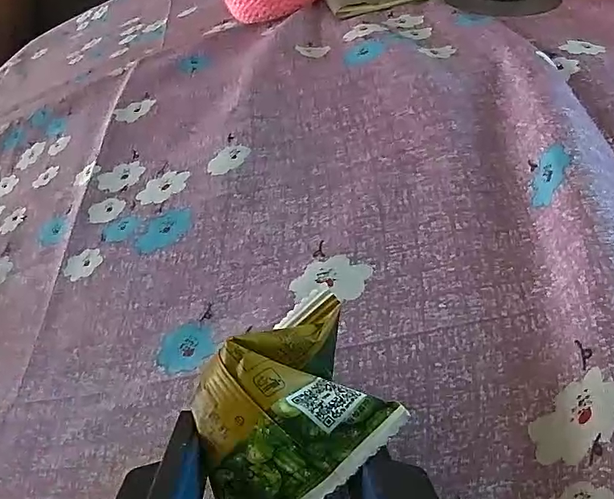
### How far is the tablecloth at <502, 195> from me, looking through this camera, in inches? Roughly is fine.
It's roughly 7 in from the lens.

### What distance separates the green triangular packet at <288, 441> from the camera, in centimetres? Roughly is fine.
About 10 cm.

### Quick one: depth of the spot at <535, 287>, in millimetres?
139 mm, roughly.

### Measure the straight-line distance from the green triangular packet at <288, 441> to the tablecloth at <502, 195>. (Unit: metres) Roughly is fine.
That's roughly 0.12 m.

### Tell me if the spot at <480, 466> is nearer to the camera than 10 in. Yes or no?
yes

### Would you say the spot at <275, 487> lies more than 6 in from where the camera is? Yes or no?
no

